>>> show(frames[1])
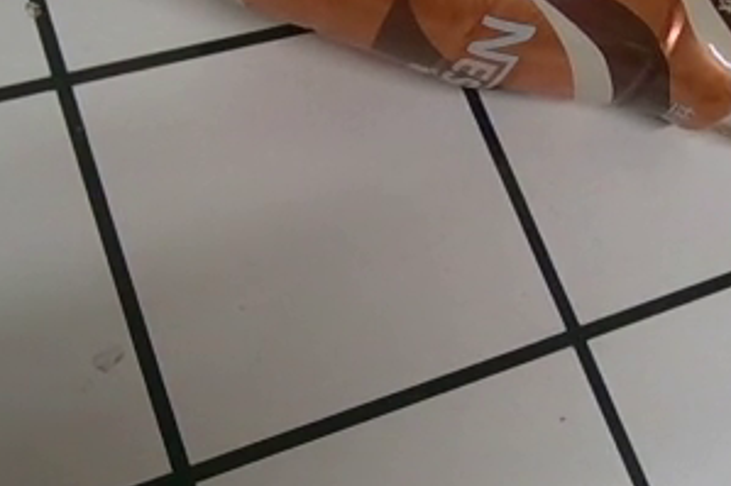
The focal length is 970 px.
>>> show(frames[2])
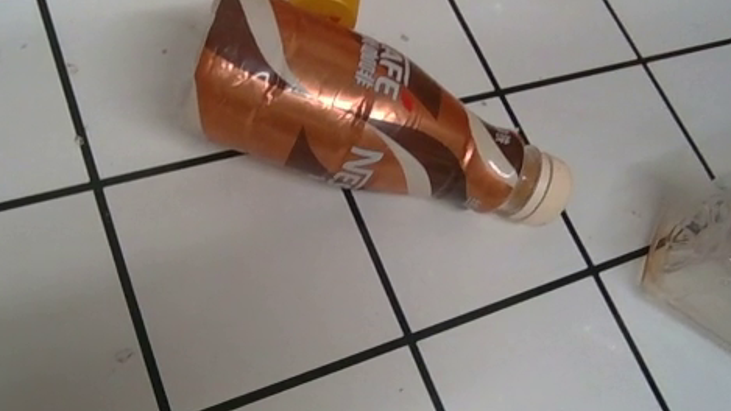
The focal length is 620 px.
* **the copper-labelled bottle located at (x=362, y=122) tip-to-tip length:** 5.7 in
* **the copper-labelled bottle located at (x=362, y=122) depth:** 8.9 in
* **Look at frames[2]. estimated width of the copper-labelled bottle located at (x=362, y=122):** 2.2 in
